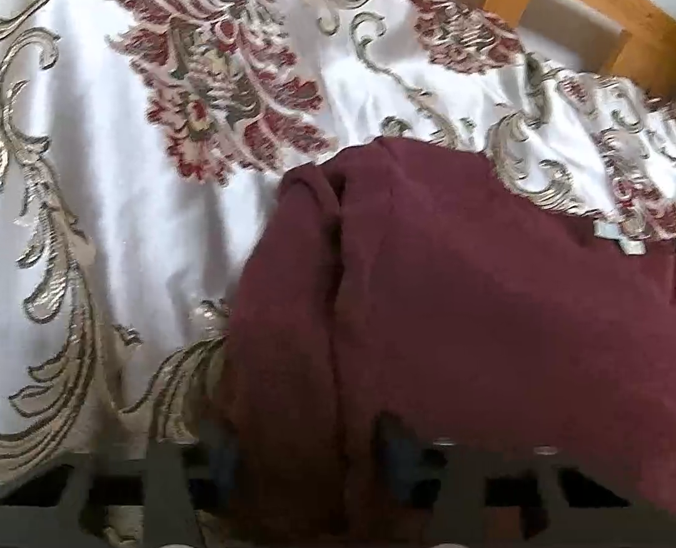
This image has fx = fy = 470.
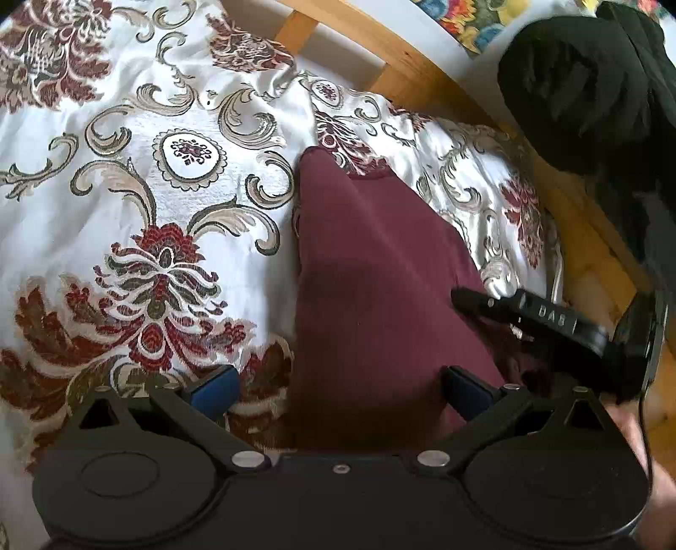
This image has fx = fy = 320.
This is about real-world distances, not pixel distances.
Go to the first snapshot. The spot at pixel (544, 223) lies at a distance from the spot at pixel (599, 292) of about 5.9 cm.
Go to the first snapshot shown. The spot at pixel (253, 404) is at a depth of 15.0 cm.
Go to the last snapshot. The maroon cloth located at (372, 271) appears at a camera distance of 18.1 cm.
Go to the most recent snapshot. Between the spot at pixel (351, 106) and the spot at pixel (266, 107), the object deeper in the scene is the spot at pixel (351, 106).
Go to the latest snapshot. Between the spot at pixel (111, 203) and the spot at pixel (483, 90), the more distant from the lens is the spot at pixel (483, 90).
